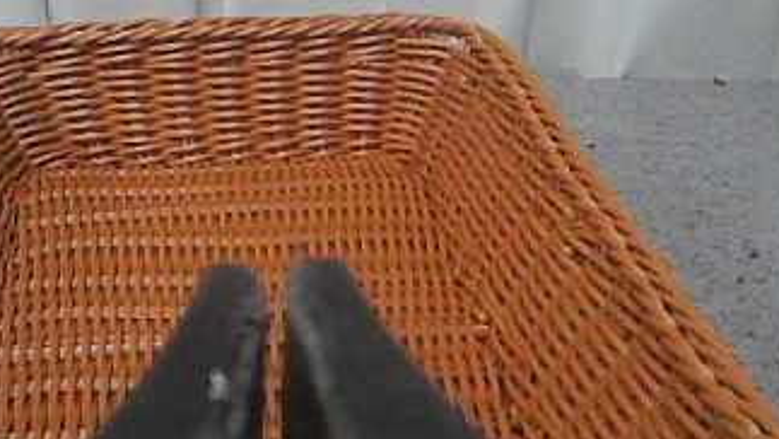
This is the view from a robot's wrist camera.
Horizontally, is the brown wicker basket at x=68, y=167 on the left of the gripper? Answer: Yep.
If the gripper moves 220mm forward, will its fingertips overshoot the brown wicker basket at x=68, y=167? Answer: Nope.
